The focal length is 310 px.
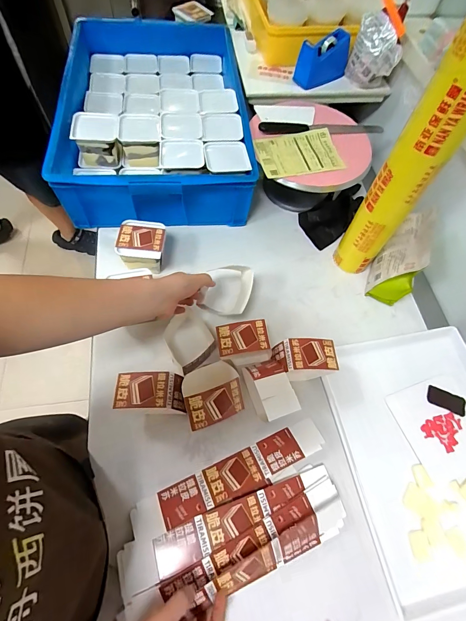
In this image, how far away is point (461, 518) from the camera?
53.6 cm

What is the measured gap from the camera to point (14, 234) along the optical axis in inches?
67.80

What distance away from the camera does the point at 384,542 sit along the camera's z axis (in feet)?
1.69

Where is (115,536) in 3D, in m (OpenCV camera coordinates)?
(-0.182, 0.351, 0.488)

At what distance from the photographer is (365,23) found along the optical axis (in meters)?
0.78

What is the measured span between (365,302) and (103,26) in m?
1.07

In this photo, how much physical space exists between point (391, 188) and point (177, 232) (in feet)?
1.55

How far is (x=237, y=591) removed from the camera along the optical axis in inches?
18.71

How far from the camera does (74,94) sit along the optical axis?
29.49 inches

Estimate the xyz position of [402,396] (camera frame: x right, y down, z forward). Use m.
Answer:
(0.335, 0.170, 0.624)

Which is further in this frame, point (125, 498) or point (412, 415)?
point (412, 415)

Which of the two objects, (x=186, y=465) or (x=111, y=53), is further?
(x=111, y=53)

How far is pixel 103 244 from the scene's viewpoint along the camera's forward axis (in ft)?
2.36

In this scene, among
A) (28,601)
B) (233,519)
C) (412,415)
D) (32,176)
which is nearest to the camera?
(28,601)

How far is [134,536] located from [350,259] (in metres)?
0.67

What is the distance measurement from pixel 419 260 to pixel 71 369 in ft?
4.42

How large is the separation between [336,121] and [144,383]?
0.78 m

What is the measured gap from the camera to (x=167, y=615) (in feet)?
1.24

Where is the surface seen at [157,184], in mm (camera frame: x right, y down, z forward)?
(-150, -252, 631)

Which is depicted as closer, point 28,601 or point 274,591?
point 28,601

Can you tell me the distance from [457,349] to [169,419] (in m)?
0.61

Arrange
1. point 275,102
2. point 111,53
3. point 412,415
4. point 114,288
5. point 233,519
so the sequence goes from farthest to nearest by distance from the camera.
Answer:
point 111,53, point 275,102, point 412,415, point 233,519, point 114,288

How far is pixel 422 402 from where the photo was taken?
24.45 inches
